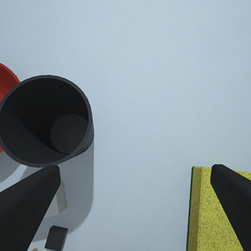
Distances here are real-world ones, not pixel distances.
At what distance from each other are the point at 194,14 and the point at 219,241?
29.4cm

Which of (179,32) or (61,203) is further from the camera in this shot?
(179,32)

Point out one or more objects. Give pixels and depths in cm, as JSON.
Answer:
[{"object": "cup", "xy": [44, 121], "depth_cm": 24.3}, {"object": "sponge", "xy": [210, 215], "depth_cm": 20.5}, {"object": "block", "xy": [56, 238], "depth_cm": 23.2}]

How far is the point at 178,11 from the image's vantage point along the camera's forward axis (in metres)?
0.293

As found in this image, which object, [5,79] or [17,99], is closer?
[17,99]

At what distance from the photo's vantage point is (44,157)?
0.672ft

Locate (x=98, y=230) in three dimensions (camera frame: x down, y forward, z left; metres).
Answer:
(0.122, 0.241, 0.031)

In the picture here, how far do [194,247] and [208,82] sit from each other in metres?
0.200

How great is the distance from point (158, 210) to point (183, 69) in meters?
0.186

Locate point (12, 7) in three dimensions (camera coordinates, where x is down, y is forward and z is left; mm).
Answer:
(-164, 296, 156)

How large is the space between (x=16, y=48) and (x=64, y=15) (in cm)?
8.0

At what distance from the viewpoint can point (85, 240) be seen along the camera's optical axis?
0.240 metres

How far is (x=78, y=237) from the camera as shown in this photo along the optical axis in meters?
0.240

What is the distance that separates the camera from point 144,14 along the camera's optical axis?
293 mm

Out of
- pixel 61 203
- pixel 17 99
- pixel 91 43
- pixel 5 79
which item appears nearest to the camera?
pixel 17 99

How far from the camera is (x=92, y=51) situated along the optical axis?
0.928 feet

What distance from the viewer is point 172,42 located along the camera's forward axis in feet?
0.932

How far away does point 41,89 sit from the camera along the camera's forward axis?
0.658 ft
